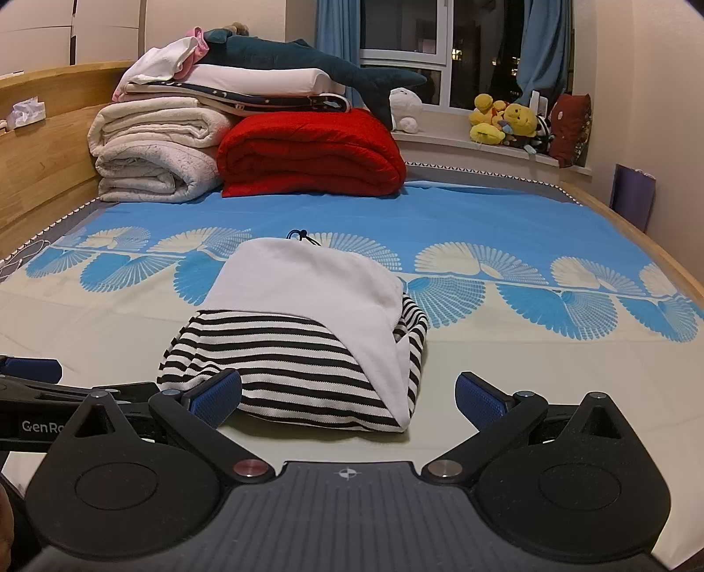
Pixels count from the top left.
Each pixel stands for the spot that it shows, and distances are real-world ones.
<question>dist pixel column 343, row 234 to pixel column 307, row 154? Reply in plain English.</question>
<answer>The distance from pixel column 343, row 234 to pixel column 307, row 154 is 325 millimetres.</answer>
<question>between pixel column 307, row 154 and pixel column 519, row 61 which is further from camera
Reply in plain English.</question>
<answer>Between pixel column 307, row 154 and pixel column 519, row 61, the object deeper in the scene is pixel column 519, row 61.</answer>
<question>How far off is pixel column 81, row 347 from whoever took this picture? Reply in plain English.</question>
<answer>The camera's distance to pixel column 81, row 347 comes out to 387 millimetres.</answer>
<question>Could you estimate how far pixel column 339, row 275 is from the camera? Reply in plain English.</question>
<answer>Pixel column 339, row 275 appears at a camera distance of 419 millimetres.</answer>
